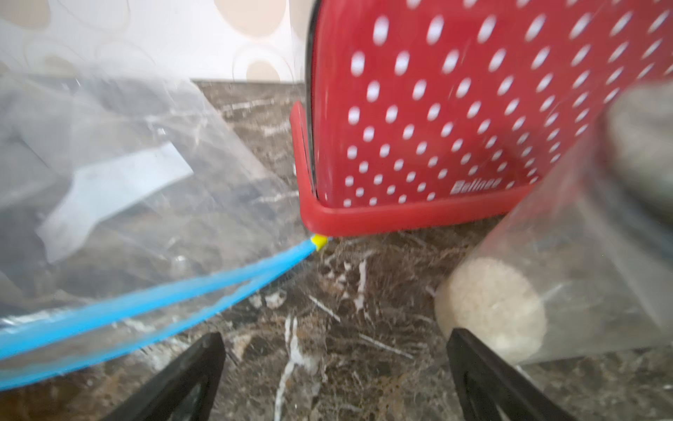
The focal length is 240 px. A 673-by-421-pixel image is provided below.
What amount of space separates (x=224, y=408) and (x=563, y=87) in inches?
10.70

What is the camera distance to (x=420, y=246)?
0.21m

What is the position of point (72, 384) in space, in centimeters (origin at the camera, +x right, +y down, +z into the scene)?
(-16.9, 10.5, 15.1)

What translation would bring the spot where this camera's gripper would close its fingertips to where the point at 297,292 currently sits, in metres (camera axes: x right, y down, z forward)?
(-0.031, 0.012, 0.095)

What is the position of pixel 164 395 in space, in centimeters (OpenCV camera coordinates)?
(-4.7, 4.8, 6.4)

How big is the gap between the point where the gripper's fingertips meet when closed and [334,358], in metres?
0.09

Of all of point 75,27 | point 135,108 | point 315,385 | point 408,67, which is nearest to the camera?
point 408,67

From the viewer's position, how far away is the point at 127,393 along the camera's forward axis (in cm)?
15.0

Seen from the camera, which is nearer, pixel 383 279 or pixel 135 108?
pixel 383 279

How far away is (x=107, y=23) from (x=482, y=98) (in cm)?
52.2

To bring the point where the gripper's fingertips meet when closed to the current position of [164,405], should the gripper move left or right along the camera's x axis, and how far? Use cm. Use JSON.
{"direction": "left", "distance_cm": 4.7}

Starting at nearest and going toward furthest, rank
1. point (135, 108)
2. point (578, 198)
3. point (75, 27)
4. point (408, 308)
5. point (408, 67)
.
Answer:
1. point (578, 198)
2. point (408, 67)
3. point (408, 308)
4. point (135, 108)
5. point (75, 27)

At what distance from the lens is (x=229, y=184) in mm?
250

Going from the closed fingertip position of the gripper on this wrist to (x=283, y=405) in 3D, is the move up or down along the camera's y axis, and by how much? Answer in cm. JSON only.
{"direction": "down", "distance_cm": 6.7}

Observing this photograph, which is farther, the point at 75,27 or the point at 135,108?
the point at 75,27

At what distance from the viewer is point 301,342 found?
0.559 ft

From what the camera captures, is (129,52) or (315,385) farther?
(129,52)

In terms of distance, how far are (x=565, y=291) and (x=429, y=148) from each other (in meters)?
0.09

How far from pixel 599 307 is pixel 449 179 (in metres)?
0.10

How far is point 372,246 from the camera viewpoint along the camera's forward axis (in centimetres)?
21.5

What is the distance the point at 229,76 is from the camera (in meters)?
0.41

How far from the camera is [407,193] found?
18.0cm

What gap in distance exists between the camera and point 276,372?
0.16m

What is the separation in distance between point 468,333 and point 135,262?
0.794ft

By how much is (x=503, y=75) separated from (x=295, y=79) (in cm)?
35.8

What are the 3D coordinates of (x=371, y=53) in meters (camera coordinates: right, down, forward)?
(0.016, -0.066, 0.107)

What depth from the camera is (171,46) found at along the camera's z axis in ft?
1.23
